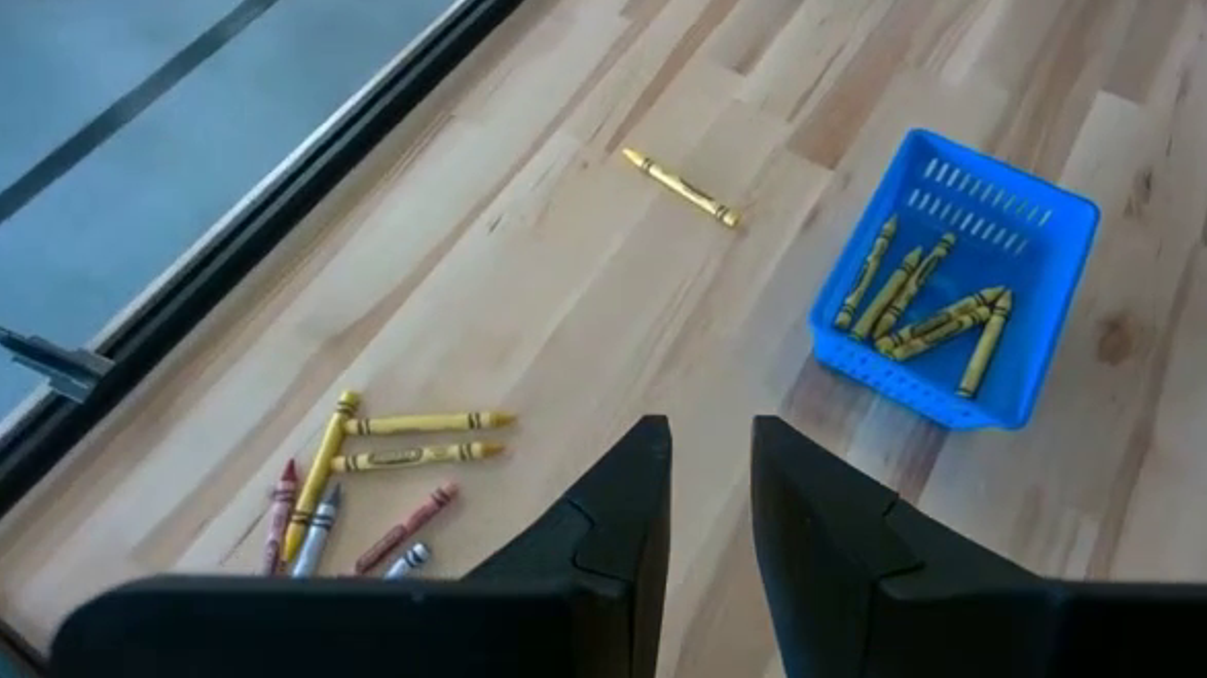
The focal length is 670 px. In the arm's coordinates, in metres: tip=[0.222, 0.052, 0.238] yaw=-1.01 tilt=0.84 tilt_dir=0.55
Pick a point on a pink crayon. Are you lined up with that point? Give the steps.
Pink crayon: at (447, 492)
Spot straight below the gripper: (672, 609)
Offset right in the picture ≈ -0.118 m
Offset up in the picture ≈ 0.058 m
Picture right, in the arm's axes = (cos(yaw), sin(yaw)) = (cos(-1.01), sin(-1.01)) = (0.532, -0.847)
Picture up, in the arm's axes = (-sin(yaw), cos(yaw)) = (0.847, 0.532)
Move = offset right × picture right + offset up × picture up = -0.118 × (0.532, -0.847) + 0.058 × (0.847, 0.532) = (-0.014, 0.131) m
Goal = tip + move = (0.222, 0.052) + (-0.014, 0.131) = (0.208, 0.183) m
Length of the move = √((-0.014)² + 0.131²) = 0.132 m
Lined up (within 0.02 m)? 0.132 ≥ 0.02, so no
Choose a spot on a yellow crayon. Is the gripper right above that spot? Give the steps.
Yellow crayon: at (646, 165)
Spot straight below the gripper: (672, 609)
Offset right in the picture ≈ -0.013 m
Offset up in the picture ≈ 0.275 m
Picture right, in the arm's axes = (cos(yaw), sin(yaw)) = (cos(-1.01), sin(-1.01)) = (0.532, -0.847)
Picture up, in the arm's axes = (-sin(yaw), cos(yaw)) = (0.847, 0.532)
Move = offset right × picture right + offset up × picture up = -0.013 × (0.532, -0.847) + 0.275 × (0.847, 0.532) = (0.226, 0.157) m
Goal = tip + move = (0.222, 0.052) + (0.226, 0.157) = (0.448, 0.209) m
Length of the move = √(0.226² + 0.157²) = 0.275 m
Lined up (within 0.02 m)? 0.275 ≥ 0.02, so no
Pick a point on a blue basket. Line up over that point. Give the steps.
Blue basket: at (1022, 222)
Spot straight below the gripper: (672, 609)
Offset right in the picture ≈ 0.211 m
Offset up in the picture ≈ 0.208 m
Picture right, in the arm's axes = (cos(yaw), sin(yaw)) = (cos(-1.01), sin(-1.01)) = (0.532, -0.847)
Picture up, in the arm's axes = (-sin(yaw), cos(yaw)) = (0.847, 0.532)
Move = offset right × picture right + offset up × picture up = 0.211 × (0.532, -0.847) + 0.208 × (0.847, 0.532) = (0.288, -0.068) m
Goal = tip + move = (0.222, 0.052) + (0.288, -0.068) = (0.510, -0.016) m
Length of the move = √(0.288² + (-0.068)²) = 0.296 m
Lined up before moving (within 0.02 m)? 0.296 ≥ 0.02, so no
